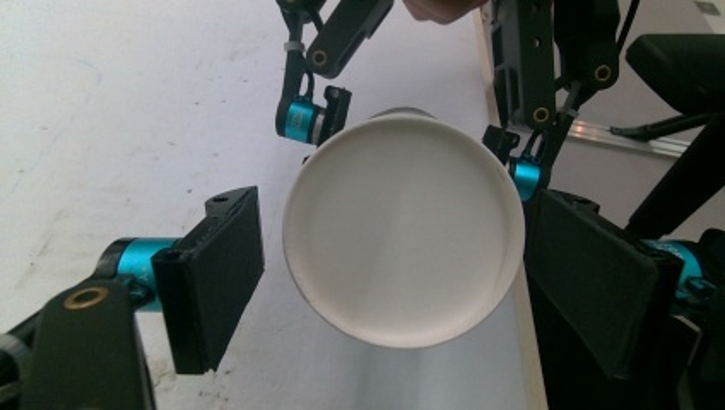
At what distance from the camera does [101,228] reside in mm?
212

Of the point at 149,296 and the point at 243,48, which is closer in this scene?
the point at 149,296

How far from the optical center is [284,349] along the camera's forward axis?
0.182 metres

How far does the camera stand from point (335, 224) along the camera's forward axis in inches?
3.33

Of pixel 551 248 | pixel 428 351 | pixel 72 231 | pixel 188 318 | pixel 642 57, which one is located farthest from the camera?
pixel 642 57

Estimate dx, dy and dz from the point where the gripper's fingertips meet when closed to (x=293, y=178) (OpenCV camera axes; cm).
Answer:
(-5.5, -2.4, 12.9)

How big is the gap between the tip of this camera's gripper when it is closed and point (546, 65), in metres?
0.077

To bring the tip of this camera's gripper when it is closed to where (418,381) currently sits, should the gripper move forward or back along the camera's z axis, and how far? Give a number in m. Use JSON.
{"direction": "forward", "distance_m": 0.064}

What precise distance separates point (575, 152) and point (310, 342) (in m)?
1.116

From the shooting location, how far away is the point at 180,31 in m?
0.328

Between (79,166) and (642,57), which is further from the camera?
(642,57)

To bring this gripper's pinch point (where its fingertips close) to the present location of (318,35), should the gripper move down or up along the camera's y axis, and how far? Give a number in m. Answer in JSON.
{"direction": "up", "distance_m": 0.065}

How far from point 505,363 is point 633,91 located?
1.452 metres

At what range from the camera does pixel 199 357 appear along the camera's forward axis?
0.071 m

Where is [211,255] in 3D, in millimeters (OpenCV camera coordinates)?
(-30, 10, 74)

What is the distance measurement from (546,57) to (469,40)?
0.850 ft

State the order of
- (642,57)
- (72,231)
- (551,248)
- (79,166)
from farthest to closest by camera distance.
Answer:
1. (642,57)
2. (79,166)
3. (72,231)
4. (551,248)

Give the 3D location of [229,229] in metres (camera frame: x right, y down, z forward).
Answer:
(-0.030, 0.006, 0.083)

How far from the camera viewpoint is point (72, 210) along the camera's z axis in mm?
217

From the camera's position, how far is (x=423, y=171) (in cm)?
8.3

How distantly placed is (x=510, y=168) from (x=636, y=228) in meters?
0.419

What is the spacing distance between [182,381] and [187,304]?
0.132 metres

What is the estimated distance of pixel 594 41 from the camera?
122 millimetres

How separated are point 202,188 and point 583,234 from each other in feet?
0.698

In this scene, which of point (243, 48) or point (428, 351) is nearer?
point (428, 351)

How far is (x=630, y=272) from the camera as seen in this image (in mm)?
70

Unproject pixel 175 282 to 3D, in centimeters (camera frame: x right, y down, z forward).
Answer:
(-3.3, 1.4, 6.6)
